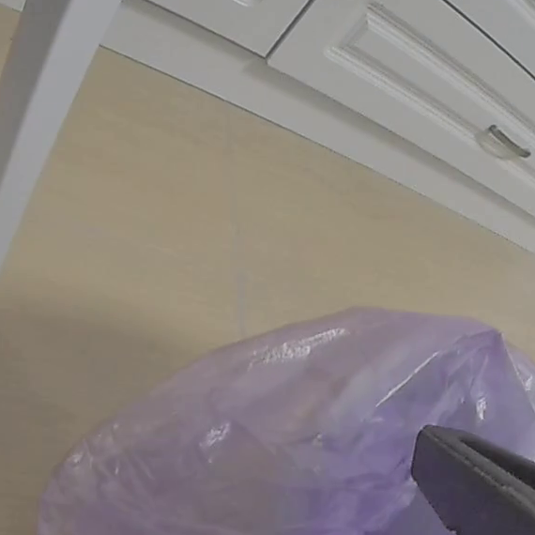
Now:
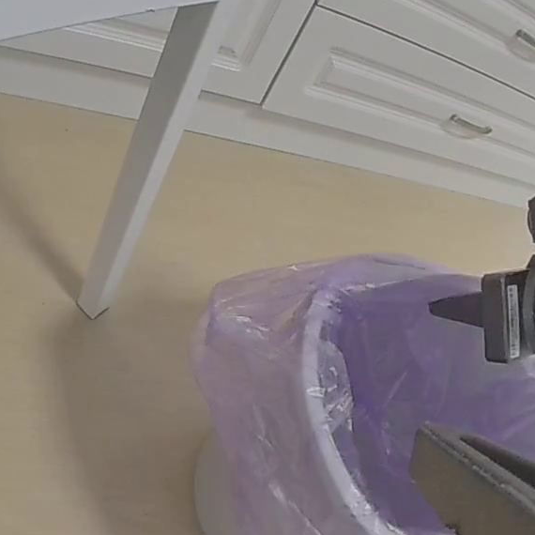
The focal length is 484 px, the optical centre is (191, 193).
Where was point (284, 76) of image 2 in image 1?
[303, 26]
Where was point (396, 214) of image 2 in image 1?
[402, 230]
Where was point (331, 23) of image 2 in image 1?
out of view
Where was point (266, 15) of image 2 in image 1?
out of view
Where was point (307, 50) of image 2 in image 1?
out of view
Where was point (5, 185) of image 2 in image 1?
out of view
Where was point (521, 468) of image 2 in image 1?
on the gripper
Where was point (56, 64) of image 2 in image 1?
out of view
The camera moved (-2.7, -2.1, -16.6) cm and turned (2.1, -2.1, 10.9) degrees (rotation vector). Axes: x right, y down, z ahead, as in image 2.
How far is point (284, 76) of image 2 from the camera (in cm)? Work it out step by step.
Same point in image 1: (303, 26)
Lens distortion: too large to triangulate
Depth by eye: about 70.1 cm
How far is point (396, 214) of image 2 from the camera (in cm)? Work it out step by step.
Same point in image 1: (402, 230)
Lens distortion: too large to triangulate
Depth by eye: about 82.4 cm
